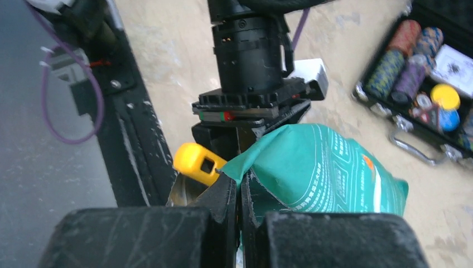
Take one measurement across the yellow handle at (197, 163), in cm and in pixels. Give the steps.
True size ~ 2.3 cm
Edges: (190, 177), (206, 149)
Apparent size = sqrt((206 - 190)**2 + (177 - 149)**2) = 32 px
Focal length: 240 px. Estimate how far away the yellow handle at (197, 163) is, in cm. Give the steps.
Distance = focal length * true size / apparent size = 240 * 2.3 / 32 = 17.2 cm
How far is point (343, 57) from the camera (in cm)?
48.7
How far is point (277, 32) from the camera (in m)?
0.20
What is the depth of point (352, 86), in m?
0.47
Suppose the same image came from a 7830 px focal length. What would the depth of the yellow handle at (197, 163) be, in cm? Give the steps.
Distance = focal length * true size / apparent size = 7830 * 2.3 / 32 = 562.8 cm
